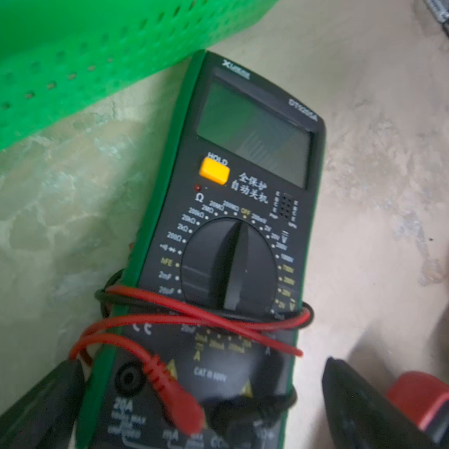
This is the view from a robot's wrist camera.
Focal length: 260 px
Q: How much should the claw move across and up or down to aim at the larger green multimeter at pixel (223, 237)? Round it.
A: 1 centimetre right, 3 centimetres up.
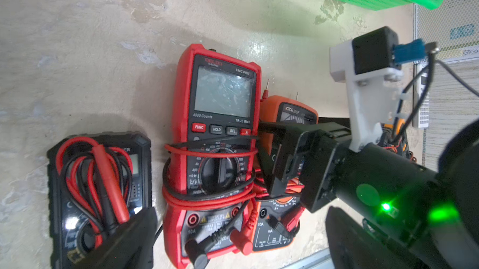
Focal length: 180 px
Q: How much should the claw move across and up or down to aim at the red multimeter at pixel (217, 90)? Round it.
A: 2 centimetres left, 3 centimetres up.
